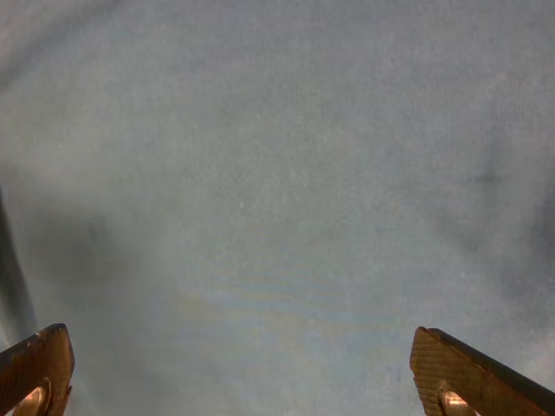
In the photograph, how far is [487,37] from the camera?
225mm

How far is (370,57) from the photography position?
23.4 centimetres

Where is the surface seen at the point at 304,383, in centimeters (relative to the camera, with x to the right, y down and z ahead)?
(2.1, 13.9, 29.8)

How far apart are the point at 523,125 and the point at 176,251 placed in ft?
0.799

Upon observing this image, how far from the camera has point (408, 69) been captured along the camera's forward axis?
23.4 cm

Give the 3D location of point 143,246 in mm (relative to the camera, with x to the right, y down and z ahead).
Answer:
(-103, 30, 282)

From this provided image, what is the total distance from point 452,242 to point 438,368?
0.625 feet

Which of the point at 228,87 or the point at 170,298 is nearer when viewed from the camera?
the point at 228,87

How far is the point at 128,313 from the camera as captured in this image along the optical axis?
11.78 inches

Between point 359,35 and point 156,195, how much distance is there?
0.173m

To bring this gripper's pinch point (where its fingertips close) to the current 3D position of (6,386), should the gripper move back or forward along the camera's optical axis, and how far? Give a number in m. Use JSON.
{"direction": "back", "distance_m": 0.030}

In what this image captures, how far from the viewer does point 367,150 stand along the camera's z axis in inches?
9.78

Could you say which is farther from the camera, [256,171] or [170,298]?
[170,298]

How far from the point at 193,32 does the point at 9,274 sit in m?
0.252

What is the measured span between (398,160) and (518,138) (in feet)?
0.232

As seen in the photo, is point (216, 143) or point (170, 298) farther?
point (170, 298)

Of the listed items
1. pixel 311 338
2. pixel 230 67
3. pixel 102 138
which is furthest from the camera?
pixel 311 338

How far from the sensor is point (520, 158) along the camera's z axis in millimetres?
241

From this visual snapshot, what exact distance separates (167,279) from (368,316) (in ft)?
0.504

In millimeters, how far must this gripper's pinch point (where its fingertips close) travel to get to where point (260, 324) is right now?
202

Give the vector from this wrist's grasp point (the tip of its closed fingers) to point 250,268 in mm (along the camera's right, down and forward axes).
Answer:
(-13, 10, 183)

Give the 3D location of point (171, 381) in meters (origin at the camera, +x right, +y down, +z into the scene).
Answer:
(-0.090, 0.148, 0.313)

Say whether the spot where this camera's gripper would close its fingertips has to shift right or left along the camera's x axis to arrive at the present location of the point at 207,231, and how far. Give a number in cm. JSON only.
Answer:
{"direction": "left", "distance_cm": 4.5}

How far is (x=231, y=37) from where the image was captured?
23.8 cm

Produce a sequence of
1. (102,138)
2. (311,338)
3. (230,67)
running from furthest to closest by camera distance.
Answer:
(311,338)
(102,138)
(230,67)

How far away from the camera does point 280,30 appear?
9.23 inches

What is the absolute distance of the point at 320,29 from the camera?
0.232 metres
